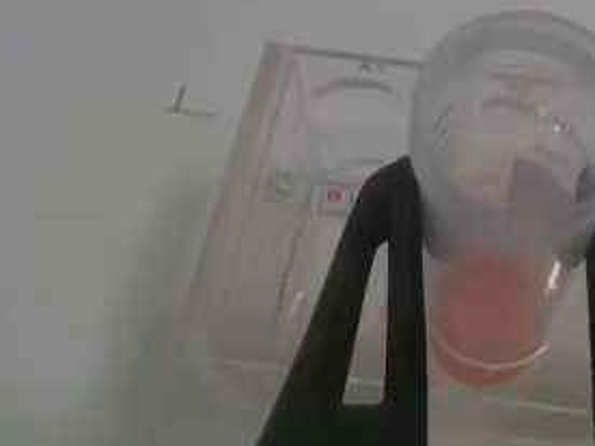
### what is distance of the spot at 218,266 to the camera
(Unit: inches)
9.4 in

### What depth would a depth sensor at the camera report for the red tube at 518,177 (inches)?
4.6 in

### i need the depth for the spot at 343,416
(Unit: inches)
3.2 in

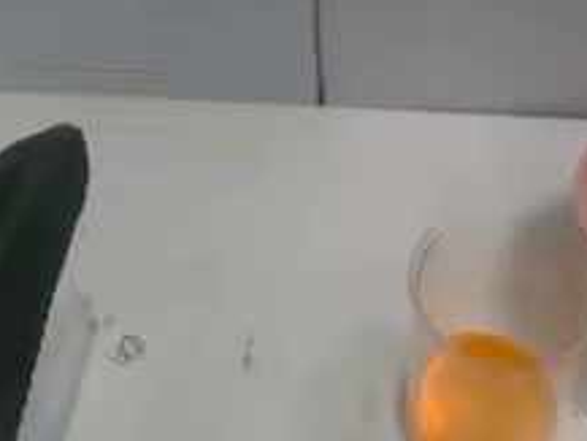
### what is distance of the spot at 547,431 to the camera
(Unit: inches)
16.0 in

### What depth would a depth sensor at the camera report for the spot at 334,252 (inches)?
19.5 in

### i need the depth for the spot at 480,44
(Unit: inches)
20.5 in

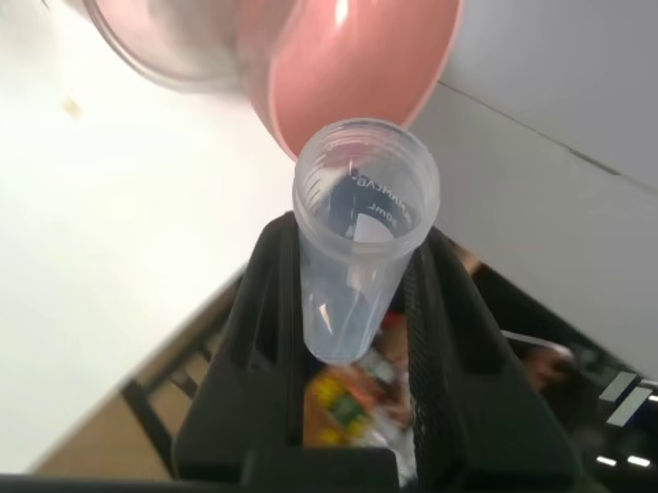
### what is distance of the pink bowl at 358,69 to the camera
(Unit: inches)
12.6 in

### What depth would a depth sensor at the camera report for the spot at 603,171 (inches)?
15.6 in

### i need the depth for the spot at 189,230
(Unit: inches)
13.3 in

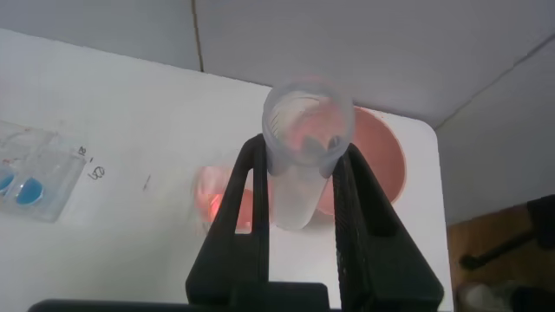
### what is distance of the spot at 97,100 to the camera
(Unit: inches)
15.6 in

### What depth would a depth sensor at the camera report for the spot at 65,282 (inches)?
11.8 in

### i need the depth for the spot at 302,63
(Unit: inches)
15.5 in

